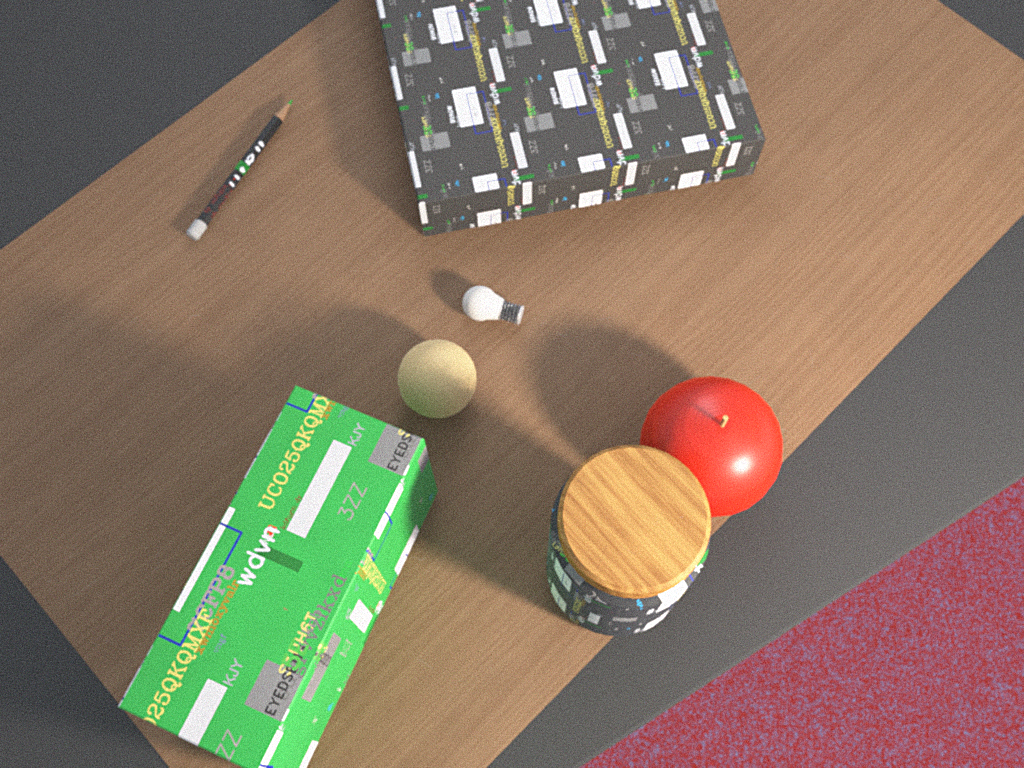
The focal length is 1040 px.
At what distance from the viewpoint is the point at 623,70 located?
24.43 inches

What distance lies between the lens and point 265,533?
18.24 inches

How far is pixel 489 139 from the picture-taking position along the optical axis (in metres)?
0.603

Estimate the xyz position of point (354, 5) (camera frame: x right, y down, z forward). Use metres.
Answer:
(-0.105, -0.251, 0.688)

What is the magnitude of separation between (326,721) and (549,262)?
0.284m

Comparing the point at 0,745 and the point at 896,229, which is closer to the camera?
the point at 0,745

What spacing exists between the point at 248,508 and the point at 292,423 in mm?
44

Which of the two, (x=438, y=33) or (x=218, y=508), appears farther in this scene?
(x=438, y=33)

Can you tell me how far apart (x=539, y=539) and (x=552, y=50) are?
0.294 metres

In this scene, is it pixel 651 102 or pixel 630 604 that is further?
pixel 651 102

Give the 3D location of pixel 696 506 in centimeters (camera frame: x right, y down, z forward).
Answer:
(7.9, 5.3, 44.6)

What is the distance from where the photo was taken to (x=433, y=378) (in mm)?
543

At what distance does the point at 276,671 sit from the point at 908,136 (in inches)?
19.26

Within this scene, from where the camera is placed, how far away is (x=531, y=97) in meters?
0.614

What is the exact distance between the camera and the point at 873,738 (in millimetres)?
1363

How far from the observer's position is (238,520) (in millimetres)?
466

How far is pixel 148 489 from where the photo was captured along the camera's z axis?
565 mm
